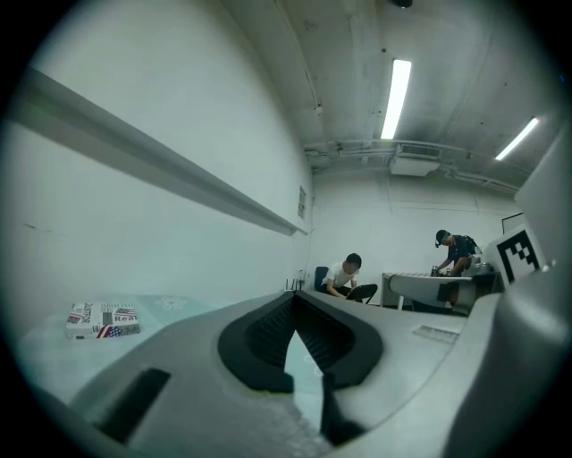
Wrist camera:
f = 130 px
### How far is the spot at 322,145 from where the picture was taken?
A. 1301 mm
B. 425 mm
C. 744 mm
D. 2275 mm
D

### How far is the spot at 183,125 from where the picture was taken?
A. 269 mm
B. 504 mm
B

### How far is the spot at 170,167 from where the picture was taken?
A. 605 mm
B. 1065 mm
A

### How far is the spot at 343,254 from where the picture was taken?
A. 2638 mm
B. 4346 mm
A

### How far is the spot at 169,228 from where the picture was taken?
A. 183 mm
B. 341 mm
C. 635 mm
C

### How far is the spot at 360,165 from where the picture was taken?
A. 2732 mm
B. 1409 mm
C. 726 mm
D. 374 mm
A

